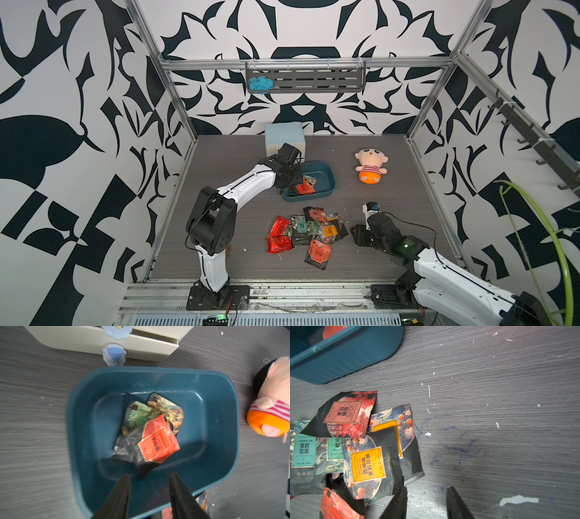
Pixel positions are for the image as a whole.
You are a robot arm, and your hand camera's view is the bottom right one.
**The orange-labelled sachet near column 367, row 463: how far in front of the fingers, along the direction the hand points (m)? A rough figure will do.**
0.04

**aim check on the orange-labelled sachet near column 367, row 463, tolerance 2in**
No.

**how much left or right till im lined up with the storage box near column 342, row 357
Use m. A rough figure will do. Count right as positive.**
-0.12

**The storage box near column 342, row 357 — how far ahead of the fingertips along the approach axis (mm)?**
120

